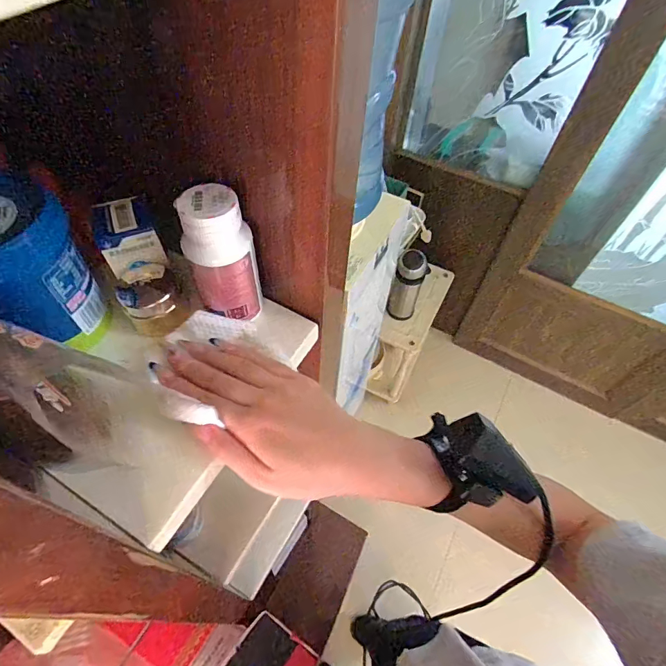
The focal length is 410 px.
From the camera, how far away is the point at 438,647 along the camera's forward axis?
453 millimetres

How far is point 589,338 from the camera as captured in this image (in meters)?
1.497

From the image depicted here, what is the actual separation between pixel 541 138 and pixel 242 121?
1120 mm

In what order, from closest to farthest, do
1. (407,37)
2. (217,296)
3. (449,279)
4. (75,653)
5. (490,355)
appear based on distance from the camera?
(217,296) < (75,653) < (407,37) < (449,279) < (490,355)

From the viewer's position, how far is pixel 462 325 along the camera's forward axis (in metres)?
1.724

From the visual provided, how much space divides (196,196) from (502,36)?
114.5 centimetres

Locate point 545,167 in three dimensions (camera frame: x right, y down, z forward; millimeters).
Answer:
(604, -472, 1162)

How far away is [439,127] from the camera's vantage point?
126.2cm

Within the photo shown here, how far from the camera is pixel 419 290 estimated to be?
1315 mm

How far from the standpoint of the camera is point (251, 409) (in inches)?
10.94

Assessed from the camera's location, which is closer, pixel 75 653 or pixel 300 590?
pixel 75 653

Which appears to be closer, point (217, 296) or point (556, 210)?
point (217, 296)

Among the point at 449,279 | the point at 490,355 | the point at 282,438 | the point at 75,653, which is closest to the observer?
the point at 282,438

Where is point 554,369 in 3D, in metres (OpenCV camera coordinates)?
(0.867, 0.143, 1.602)

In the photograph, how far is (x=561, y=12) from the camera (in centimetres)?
93.7

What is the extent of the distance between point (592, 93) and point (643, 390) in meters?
0.985

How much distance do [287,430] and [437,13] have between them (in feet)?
4.078

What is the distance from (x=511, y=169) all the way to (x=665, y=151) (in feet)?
1.236

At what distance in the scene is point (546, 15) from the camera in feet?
3.144

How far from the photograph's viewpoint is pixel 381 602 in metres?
0.849

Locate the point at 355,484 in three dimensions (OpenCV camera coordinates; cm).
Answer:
(1.5, 10.0, 26.9)

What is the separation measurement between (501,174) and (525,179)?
0.258 feet

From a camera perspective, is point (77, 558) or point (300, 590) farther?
point (300, 590)
